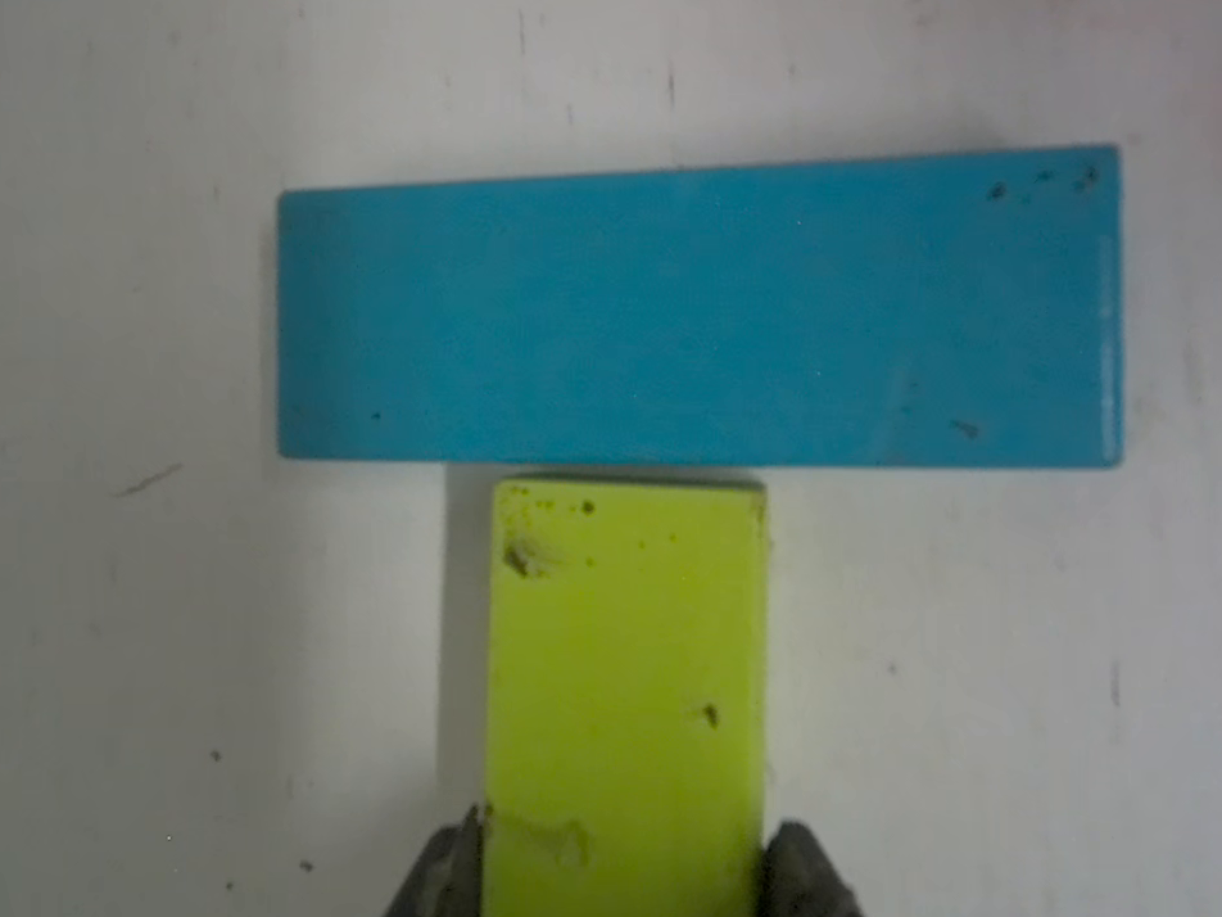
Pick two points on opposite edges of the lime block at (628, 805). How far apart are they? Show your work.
Physical span ≈ 2.8 cm
Opposite edges: (480, 800), (763, 810)
Apparent span = √((763 - 480)² + (810 - 800)²) = 283 px
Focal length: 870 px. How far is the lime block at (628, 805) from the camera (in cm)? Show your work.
Depth = focal length · physical span / apparent span = 870 · 2.8 / 283 = 8.6 cm
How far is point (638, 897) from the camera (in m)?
0.085
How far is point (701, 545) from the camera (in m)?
0.086
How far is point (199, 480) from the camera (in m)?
0.118
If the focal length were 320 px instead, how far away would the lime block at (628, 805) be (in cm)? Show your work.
Depth = focal length · physical span / apparent span = 320 · 2.8 / 283 = 3.2 cm
